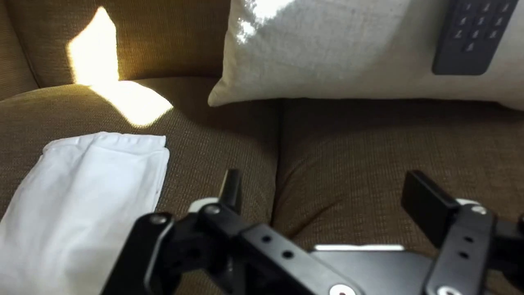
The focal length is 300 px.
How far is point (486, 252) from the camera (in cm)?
8.6
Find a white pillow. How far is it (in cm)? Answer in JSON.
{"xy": [347, 49], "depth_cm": 26.9}
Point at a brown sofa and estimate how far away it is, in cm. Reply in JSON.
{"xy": [347, 152], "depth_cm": 40.2}
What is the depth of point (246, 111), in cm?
48.6
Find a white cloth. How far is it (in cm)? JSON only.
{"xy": [87, 204], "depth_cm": 32.6}
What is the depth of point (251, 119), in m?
0.48
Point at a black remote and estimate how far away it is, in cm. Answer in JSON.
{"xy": [470, 38], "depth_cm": 23.1}
